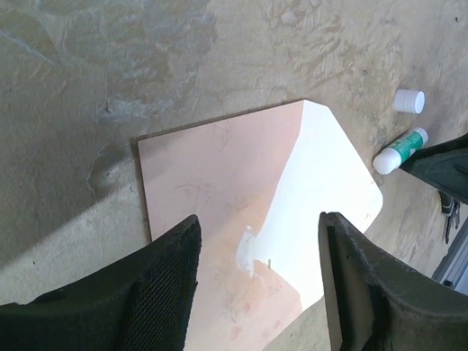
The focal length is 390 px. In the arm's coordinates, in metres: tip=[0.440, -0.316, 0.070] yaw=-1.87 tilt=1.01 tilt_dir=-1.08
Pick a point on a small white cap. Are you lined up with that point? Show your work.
Small white cap: pixel (388, 160)
Going straight down, the gripper lands at: (183, 190)
Offset right in the image ≈ 0.198 m
Offset up in the image ≈ -0.014 m, ignoring height (the point only appears above the landing spot because of the viewpoint)
Image right, in the arm's axes = (cos(yaw), sin(yaw)) = (cos(-1.87), sin(-1.87)) = (-0.295, -0.956)
Image up, in the arm's axes = (-sin(yaw), cos(yaw)) = (0.956, -0.295)
Move = offset right × image right + offset up × image up = 0.198 × (-0.295, -0.956) + (-0.014) × (0.956, -0.295) = (-0.072, -0.185) m
Goal = tip + move = (0.440, -0.316) + (-0.072, -0.185) = (0.368, -0.501) m
Distance to move = √((-0.072)² + (-0.185)²) = 0.199 m
Lined up (within 0.02 m)? 0.199 ≥ 0.02, so no
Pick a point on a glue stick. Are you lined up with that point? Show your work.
Glue stick: pixel (411, 141)
Going straight down, the gripper lands at: (183, 190)
Offset right in the image ≈ 0.241 m
Offset up in the image ≈ -0.003 m
Image right, in the arm's axes = (cos(yaw), sin(yaw)) = (cos(-1.87), sin(-1.87)) = (-0.295, -0.956)
Image up, in the arm's axes = (-sin(yaw), cos(yaw)) = (0.956, -0.295)
Move = offset right × image right + offset up × image up = 0.241 × (-0.295, -0.956) + (-0.003) × (0.956, -0.295) = (-0.074, -0.230) m
Goal = tip + move = (0.440, -0.316) + (-0.074, -0.230) = (0.366, -0.546) m
Distance to move = √((-0.074)² + (-0.230)²) = 0.242 m
Lined up (within 0.02 m)? 0.242 ≥ 0.02, so no
